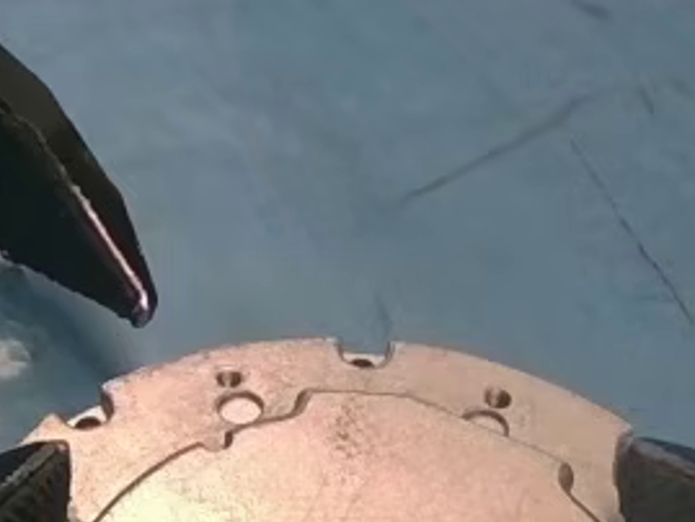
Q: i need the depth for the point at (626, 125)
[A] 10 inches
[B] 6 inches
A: A
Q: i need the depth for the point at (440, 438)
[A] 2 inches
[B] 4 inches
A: B
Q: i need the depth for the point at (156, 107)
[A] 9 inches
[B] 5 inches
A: A
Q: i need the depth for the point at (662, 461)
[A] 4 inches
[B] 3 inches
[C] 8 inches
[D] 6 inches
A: A
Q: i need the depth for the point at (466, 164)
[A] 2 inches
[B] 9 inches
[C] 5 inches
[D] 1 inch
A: B
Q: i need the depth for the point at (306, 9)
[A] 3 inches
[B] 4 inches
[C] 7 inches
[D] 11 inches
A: D
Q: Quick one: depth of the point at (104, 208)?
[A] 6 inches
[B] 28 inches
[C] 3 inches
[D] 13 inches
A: A
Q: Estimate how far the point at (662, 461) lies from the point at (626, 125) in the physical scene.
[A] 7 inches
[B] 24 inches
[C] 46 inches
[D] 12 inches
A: A
